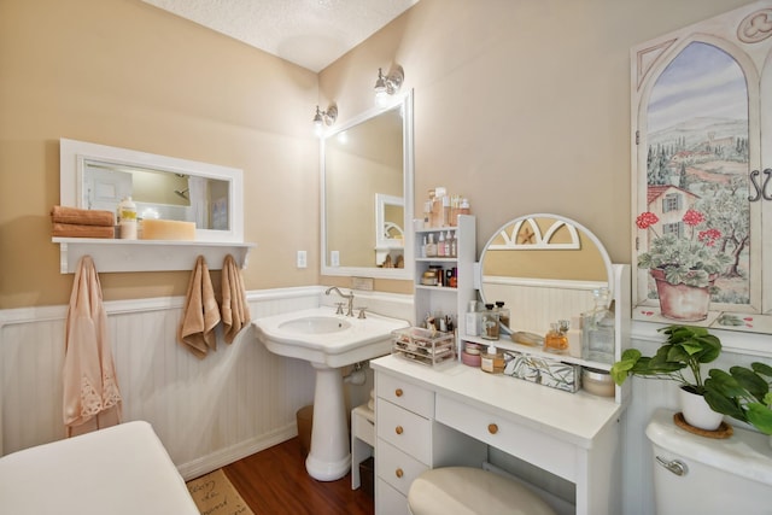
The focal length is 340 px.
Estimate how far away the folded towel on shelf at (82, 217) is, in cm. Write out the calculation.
Opposite edges: (51, 214), (115, 220)
Real size ≈ 29.9 cm
Size in the image = sqrt((115 - 51)^2 + (220 - 214)^2) = 64 px
Distance from the camera = focal length * real size / size in the image = 340 * 29.9 / 64 = 158.8 cm
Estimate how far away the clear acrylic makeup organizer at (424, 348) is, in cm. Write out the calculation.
Opposite edges: (393, 340), (455, 351)
Real size ≈ 28.9 cm
Size in the image = sqrt((455 - 393)^2 + (351 - 340)^2) = 63 px
Distance from the camera = focal length * real size / size in the image = 340 * 28.9 / 63 = 156.0 cm
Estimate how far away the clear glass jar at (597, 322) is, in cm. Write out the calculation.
Opposite edges: (596, 289), (598, 362)
Real size ≈ 26.8 cm
Size in the image = sqrt((598 - 596)^2 + (362 - 289)^2) = 73 px
Distance from the camera = focal length * real size / size in the image = 340 * 26.8 / 73 = 124.8 cm
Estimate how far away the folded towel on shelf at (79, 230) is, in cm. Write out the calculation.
Opposite edges: (52, 229), (114, 233)
Real size ≈ 29.1 cm
Size in the image = sqrt((114 - 52)^2 + (233 - 229)^2) = 62 px
Distance from the camera = focal length * real size / size in the image = 340 * 29.1 / 62 = 159.6 cm
